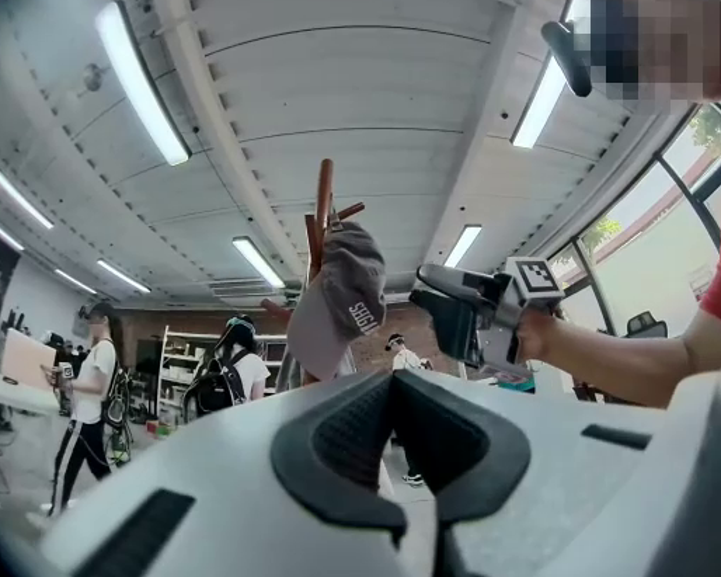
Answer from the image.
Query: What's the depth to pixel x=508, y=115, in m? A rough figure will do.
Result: 1.12
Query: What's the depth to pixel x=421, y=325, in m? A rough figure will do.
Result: 3.92
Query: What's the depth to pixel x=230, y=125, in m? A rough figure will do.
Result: 1.27
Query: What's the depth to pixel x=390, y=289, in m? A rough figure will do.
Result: 4.07
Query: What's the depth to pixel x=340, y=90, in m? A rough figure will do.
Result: 1.10
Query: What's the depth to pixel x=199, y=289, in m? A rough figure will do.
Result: 3.67
